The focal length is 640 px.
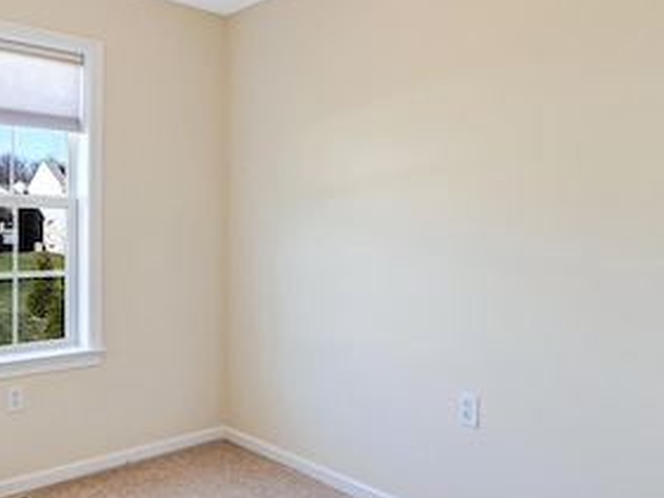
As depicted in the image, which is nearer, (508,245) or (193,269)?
(508,245)

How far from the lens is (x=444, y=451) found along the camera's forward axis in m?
2.80

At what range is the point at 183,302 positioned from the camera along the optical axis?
12.0 ft

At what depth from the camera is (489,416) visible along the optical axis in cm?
265

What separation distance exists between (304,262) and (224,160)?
90 cm

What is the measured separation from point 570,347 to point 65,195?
8.05ft

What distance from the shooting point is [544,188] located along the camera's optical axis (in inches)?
97.4

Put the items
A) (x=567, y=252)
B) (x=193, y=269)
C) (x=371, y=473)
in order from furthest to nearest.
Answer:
(x=193, y=269) > (x=371, y=473) > (x=567, y=252)

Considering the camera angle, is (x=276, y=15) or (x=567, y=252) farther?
(x=276, y=15)

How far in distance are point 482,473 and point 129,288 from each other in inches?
77.0

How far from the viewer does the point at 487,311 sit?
2.64 m

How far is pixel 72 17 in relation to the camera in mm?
3090

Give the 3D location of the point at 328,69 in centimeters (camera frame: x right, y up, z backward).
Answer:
(-4, 90, -322)

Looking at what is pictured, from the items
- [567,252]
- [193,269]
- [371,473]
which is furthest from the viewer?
[193,269]

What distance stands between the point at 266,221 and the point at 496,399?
1.58 metres

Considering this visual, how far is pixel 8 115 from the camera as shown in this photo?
9.58 feet

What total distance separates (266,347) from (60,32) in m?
1.98

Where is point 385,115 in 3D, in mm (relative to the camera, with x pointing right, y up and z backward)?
(225, 617, -2987)

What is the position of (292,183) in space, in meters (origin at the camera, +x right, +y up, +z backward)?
(-0.23, 0.35, -3.43)

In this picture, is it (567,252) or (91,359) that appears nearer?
(567,252)

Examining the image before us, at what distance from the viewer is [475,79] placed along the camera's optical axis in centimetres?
265

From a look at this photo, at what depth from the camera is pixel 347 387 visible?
318cm

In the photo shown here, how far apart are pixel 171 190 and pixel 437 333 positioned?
1693 mm
